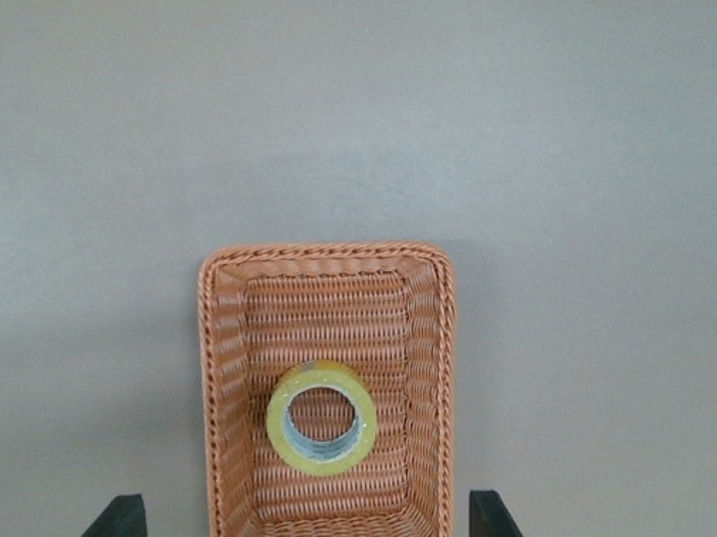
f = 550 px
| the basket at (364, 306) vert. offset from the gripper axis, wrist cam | up: 0.8 cm |
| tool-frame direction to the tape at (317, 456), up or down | down |
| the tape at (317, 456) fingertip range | 41.1 cm |
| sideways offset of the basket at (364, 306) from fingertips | right: 3.5 cm |
